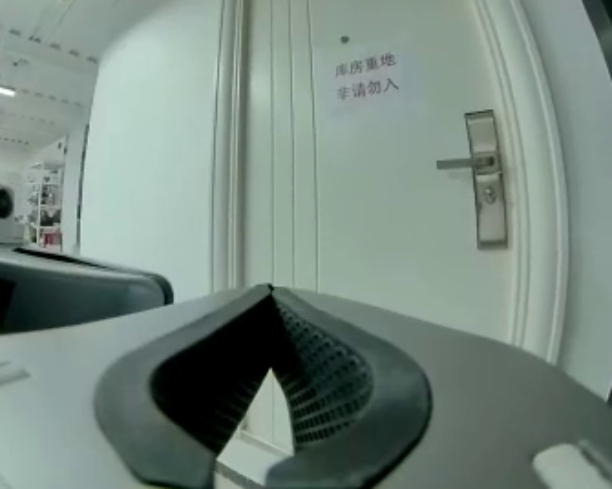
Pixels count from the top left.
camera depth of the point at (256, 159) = 90 centimeters
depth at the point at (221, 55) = 87 centimeters
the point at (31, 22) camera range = 135 centimeters
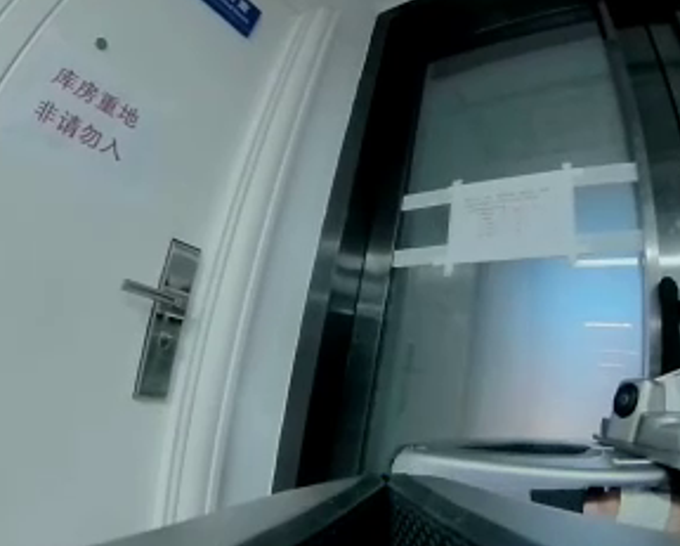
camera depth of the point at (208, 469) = 67 centimeters
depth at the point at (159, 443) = 64 centimeters
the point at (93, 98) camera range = 60 centimeters
